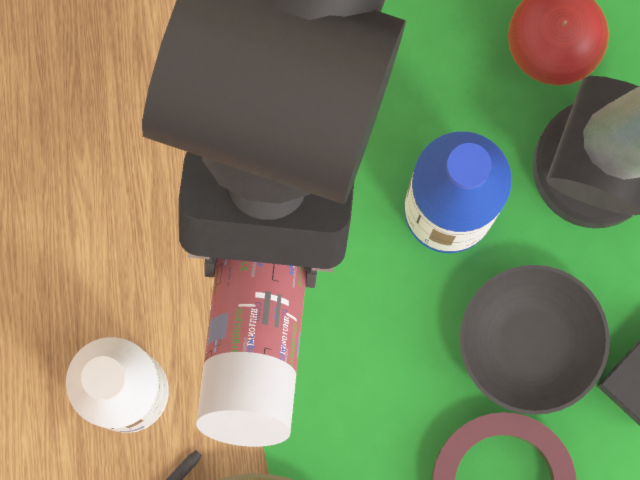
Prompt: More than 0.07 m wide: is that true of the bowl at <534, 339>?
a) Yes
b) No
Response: a

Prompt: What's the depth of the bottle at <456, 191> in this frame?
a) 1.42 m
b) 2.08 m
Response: a

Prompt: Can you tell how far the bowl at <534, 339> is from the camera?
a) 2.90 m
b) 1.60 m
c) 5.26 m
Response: b

